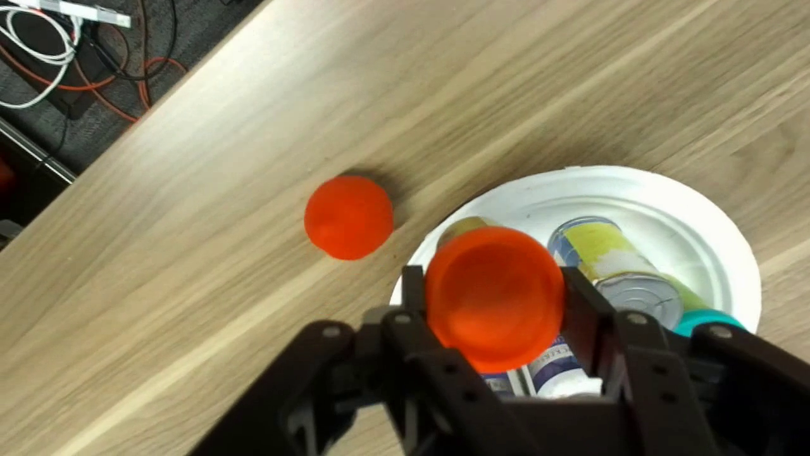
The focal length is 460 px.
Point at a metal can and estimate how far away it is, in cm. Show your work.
Position in the image: (589, 244)
Edge pixels: (562, 224), (681, 317)
Span in pixels = sqrt((681 - 562)^2 + (317 - 224)^2) = 151 px
Actual span: about 7.4 cm
Depth = focal length * actual span / span in pixels = 460 * 7.4 / 151 = 22.5 cm
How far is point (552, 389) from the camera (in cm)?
20.1
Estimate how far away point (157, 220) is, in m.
0.268
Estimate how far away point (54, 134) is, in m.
1.343
